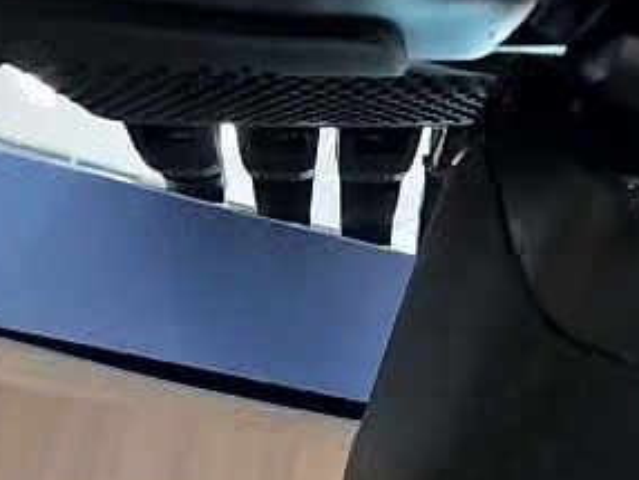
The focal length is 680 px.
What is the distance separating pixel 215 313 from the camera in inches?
5.79

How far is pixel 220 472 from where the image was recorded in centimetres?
41.7

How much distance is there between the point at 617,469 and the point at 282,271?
0.324ft

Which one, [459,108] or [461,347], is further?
[459,108]

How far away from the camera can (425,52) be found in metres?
0.060

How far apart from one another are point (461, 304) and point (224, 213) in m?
0.095

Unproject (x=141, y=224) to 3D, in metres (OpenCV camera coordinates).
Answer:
(-0.038, -0.003, 0.145)

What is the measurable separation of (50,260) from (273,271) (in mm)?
47

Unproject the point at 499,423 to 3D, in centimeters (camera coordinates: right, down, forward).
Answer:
(1.6, 1.6, 5.9)

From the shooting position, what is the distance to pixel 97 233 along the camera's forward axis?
14.4 cm

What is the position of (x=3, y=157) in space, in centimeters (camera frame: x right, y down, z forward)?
(-6.5, -1.7, 14.1)

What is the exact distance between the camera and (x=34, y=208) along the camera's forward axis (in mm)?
143

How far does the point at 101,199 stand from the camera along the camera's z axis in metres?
0.144

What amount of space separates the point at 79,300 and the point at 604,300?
0.382ft

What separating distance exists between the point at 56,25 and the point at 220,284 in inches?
3.66

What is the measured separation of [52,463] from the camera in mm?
398

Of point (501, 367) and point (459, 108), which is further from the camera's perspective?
point (459, 108)

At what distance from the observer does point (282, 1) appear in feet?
0.177

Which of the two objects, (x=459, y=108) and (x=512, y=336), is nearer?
(x=512, y=336)

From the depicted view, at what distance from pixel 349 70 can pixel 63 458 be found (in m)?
0.397

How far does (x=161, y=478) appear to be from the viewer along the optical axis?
410 millimetres
